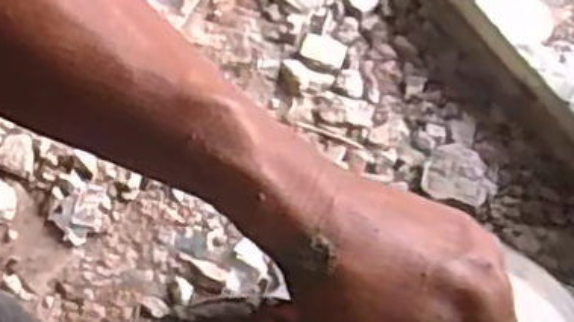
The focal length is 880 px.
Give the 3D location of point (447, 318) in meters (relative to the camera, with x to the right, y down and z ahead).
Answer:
(0.057, 0.056, 0.309)

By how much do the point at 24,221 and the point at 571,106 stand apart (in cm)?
79.4

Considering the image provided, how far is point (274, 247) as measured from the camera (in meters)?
0.315

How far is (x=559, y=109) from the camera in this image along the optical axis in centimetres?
123.0

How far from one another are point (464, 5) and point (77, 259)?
2.240 feet

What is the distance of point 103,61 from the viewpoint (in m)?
0.301

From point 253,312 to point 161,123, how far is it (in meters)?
0.111

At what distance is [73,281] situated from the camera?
1255mm

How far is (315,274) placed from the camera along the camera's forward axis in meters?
0.311

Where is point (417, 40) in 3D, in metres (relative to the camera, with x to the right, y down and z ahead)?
(0.199, -0.184, 1.365)

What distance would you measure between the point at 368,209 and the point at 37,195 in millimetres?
1057

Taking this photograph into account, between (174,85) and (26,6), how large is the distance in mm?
54

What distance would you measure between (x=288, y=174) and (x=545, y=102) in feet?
3.317

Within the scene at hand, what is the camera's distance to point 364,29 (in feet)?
4.565

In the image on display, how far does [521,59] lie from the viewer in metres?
1.266

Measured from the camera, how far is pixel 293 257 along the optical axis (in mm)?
312

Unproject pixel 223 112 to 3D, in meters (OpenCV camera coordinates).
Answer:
(-0.022, -0.017, 0.307)

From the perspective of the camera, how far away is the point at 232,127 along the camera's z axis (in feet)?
1.006
